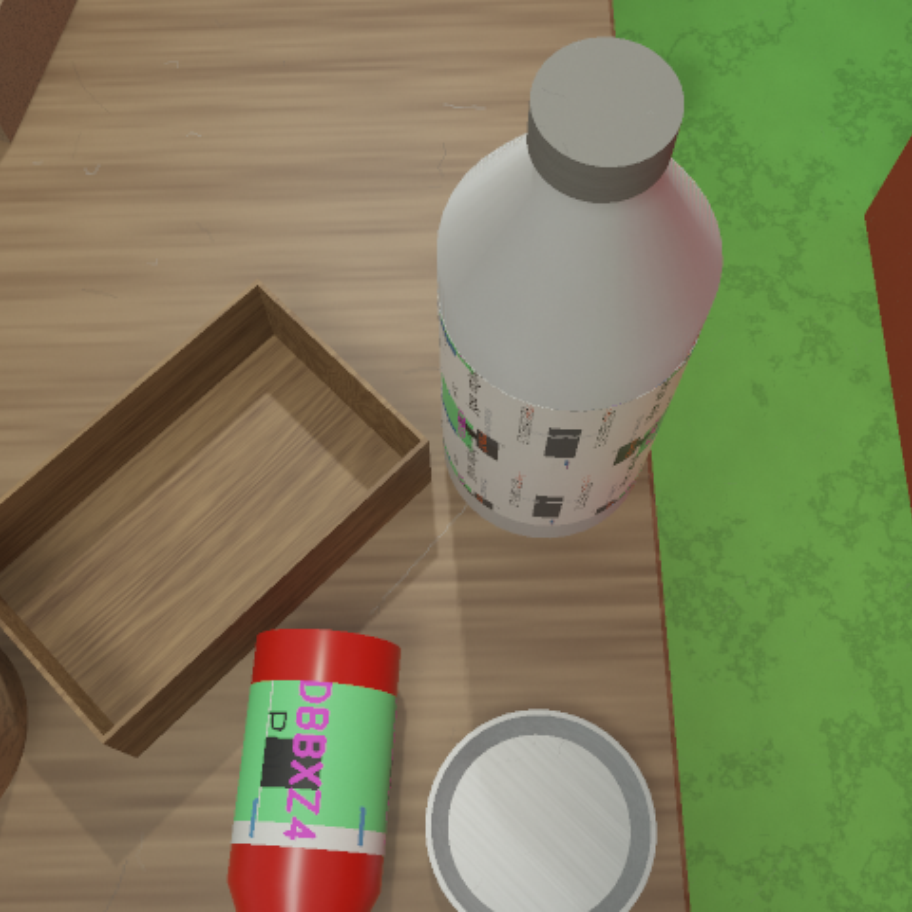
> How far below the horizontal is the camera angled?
Approximately 70 degrees
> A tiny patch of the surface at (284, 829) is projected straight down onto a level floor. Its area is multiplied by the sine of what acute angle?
Approximately 78 degrees
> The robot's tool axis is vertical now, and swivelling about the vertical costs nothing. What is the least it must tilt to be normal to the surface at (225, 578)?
Approximately 0 degrees
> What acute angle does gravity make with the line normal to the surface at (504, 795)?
Approximately 0 degrees
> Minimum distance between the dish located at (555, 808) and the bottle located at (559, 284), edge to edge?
Approximately 2 inches
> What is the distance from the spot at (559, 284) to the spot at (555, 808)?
Approximately 7 inches
